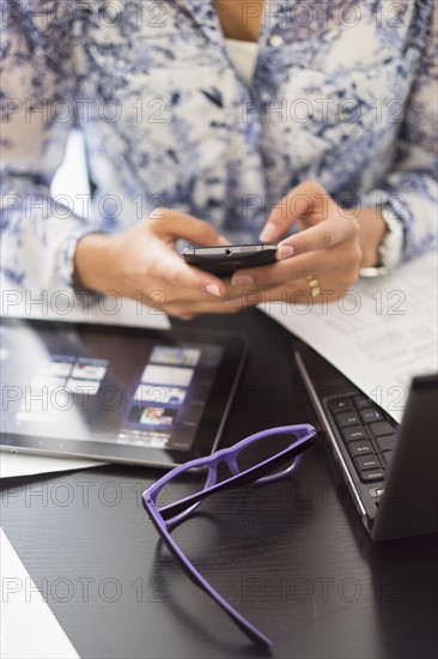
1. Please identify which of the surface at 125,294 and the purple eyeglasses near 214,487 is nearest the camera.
The purple eyeglasses near 214,487
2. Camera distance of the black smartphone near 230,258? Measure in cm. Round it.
90 cm
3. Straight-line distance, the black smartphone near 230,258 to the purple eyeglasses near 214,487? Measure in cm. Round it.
17 cm
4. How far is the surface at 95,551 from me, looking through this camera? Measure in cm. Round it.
83 cm
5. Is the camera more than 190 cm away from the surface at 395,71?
No
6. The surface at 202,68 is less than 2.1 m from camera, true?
Yes
